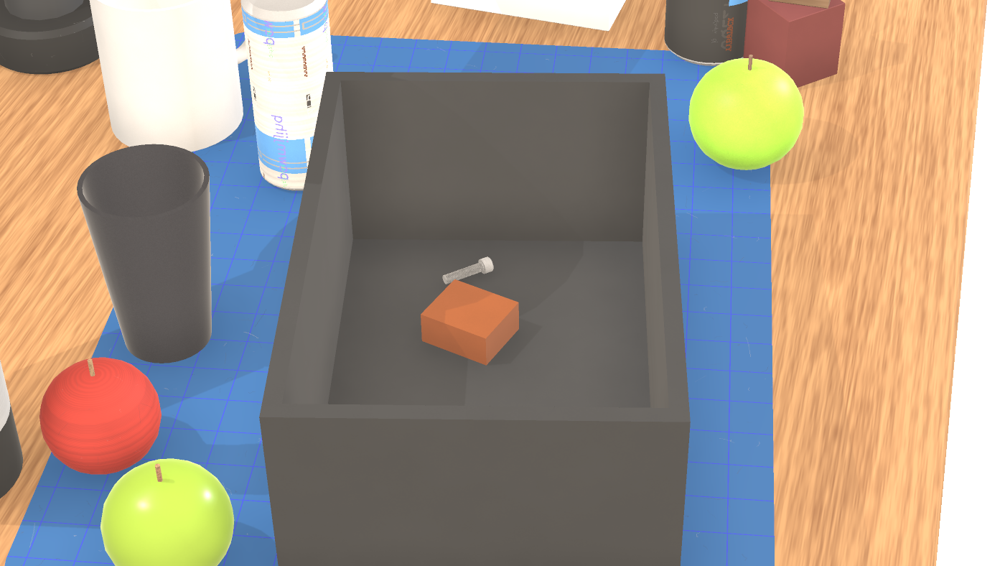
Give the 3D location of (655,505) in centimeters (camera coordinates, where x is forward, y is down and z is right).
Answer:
(88.9, 10.7, 7.3)

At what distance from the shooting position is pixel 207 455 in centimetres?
101.4

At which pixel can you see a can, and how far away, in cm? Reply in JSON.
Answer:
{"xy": [286, 82], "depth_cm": 115.0}

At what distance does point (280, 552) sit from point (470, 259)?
28.4 centimetres

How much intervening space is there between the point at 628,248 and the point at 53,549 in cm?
39.7

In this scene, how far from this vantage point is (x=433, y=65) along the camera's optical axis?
1325 millimetres

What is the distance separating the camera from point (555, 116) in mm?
1099

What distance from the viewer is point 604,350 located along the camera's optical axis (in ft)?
3.52

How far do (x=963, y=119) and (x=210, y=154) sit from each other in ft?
1.68

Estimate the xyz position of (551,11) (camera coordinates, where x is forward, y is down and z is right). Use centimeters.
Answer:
(136.3, -20.0, 3.6)

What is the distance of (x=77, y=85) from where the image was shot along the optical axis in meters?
1.31

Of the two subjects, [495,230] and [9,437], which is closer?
[9,437]

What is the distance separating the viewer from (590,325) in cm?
109.2

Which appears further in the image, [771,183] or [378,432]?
[771,183]

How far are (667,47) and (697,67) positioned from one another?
0.03 meters

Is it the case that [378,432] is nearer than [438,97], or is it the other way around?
[378,432]

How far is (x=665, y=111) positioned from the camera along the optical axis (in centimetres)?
105.8

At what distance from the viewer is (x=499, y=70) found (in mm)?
1319
